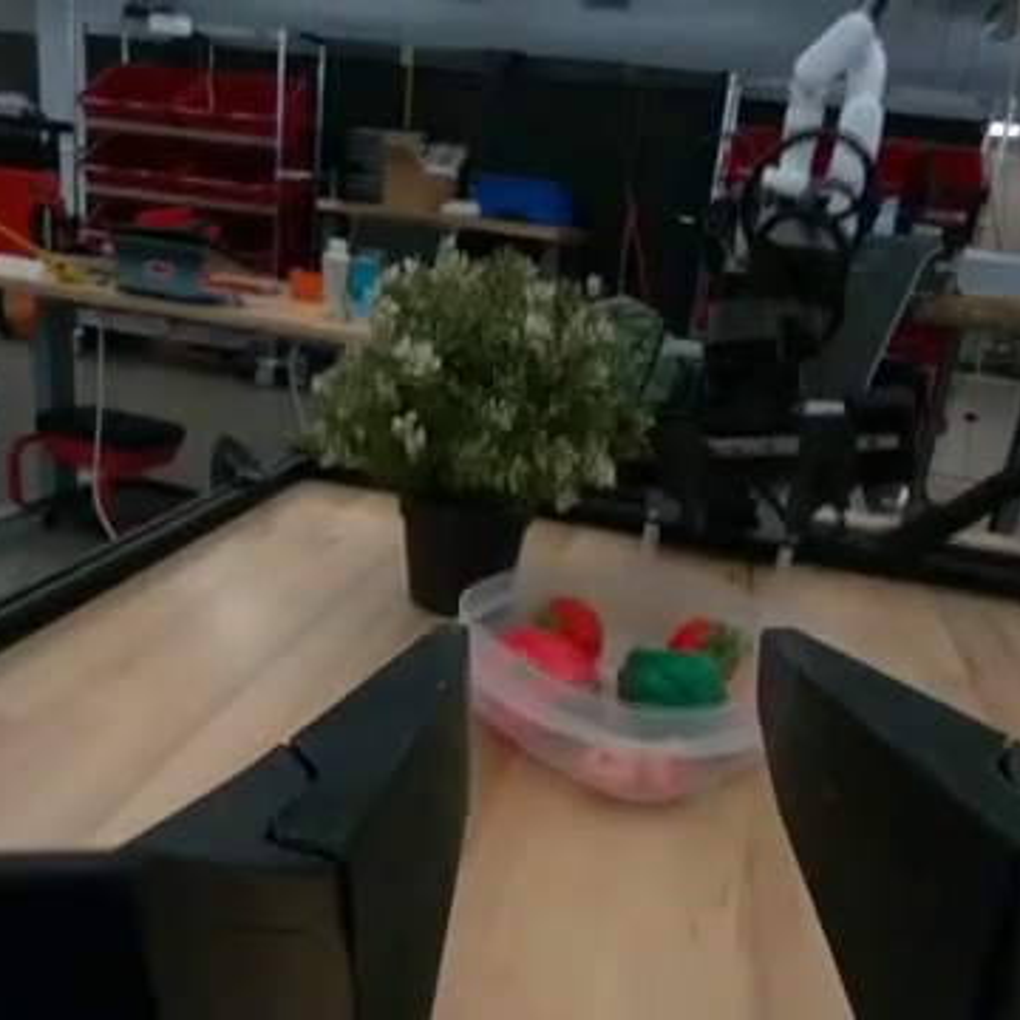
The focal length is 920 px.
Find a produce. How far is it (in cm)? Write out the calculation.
Location: (670, 678)
Opposite edges: (619, 678), (723, 678)
Apparent size = 723 - 619 = 104 px
True size ≈ 5.0 cm
Depth = focal length * true size / apparent size = 920 * 5.0 / 104 = 44.2 cm
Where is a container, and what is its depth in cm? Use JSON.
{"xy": [650, 755], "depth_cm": 39.1}
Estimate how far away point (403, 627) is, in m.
0.558
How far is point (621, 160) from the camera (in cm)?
447.2
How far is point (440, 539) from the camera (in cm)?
56.1
